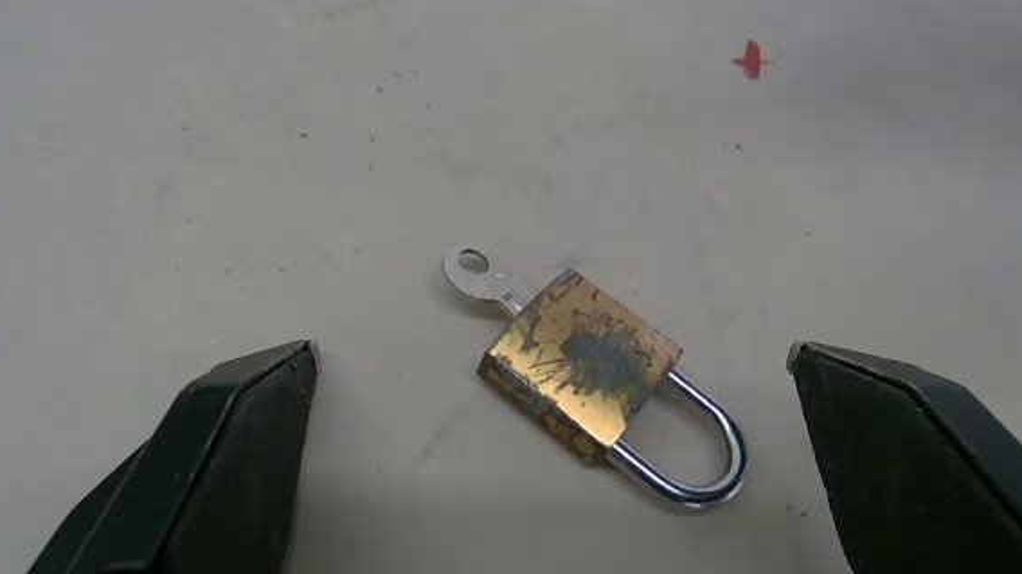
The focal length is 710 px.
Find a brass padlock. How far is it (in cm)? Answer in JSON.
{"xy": [576, 360], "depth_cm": 10.7}
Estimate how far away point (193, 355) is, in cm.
10.1
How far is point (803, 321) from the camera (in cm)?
12.9
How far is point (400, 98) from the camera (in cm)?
13.8
